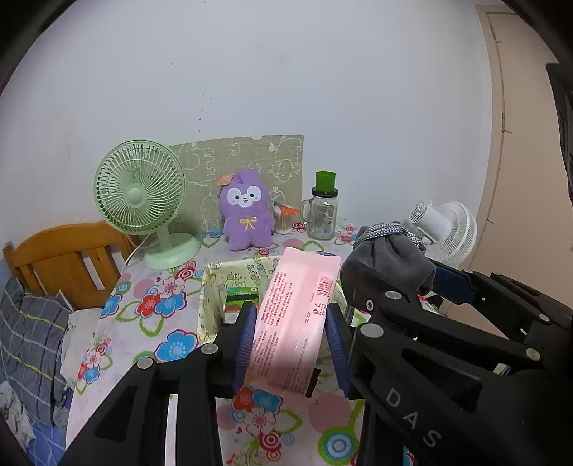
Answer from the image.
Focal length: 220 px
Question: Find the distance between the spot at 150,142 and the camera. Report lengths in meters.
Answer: Approx. 0.328 m.

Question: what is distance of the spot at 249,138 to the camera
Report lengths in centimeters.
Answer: Approx. 56.5 cm.

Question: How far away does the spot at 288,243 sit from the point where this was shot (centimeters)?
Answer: Approx. 59.9 cm.

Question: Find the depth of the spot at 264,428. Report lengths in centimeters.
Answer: Approx. 20.9 cm.

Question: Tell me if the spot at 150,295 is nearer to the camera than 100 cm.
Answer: Yes.

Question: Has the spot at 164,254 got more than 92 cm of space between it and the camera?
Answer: No.

